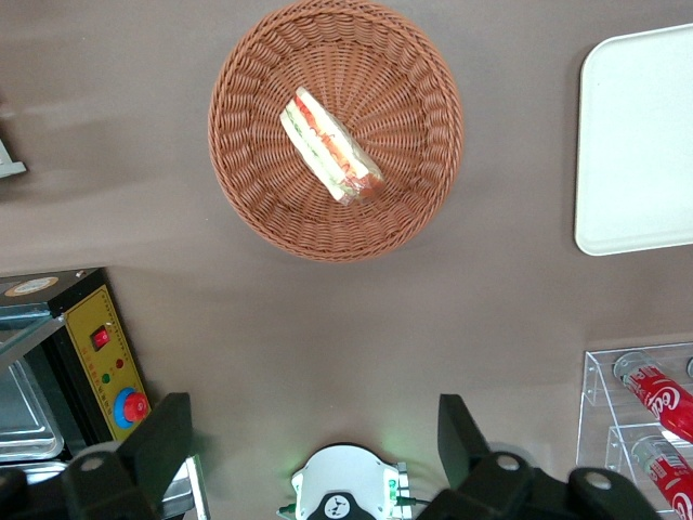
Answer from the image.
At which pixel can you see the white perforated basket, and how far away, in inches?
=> Not in frame.
At which pixel can you see the basket, and how far away, in inches?
=> <337, 232>, 21.8 inches
